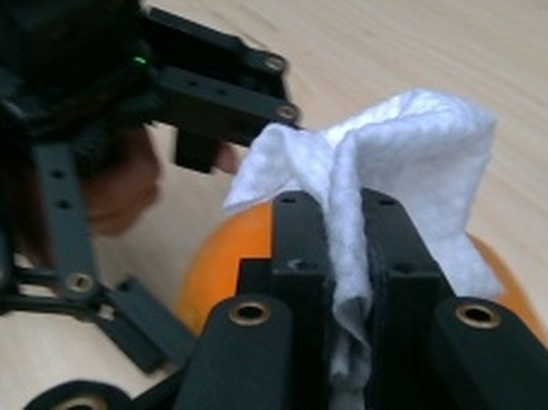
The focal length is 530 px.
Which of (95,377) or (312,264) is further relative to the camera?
(95,377)

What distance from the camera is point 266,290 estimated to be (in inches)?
3.11

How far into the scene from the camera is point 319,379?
0.076 m

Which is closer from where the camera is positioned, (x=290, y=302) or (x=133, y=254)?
(x=290, y=302)

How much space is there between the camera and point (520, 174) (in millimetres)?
310

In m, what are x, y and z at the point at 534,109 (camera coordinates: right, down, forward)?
(0.176, -0.064, 0.349)

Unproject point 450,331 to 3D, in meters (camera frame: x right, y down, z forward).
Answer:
(0.021, 0.015, 0.063)

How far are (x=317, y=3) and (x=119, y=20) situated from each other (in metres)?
0.340

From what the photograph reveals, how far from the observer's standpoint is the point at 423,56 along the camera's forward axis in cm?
39.6

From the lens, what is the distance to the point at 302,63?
0.399m

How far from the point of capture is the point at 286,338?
63 mm

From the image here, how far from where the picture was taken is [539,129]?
335mm

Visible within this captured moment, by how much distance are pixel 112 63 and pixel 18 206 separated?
5.5cm

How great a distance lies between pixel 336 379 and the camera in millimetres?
81

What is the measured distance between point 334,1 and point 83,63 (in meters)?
0.351

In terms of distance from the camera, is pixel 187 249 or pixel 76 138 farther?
pixel 187 249

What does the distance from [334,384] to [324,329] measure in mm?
13
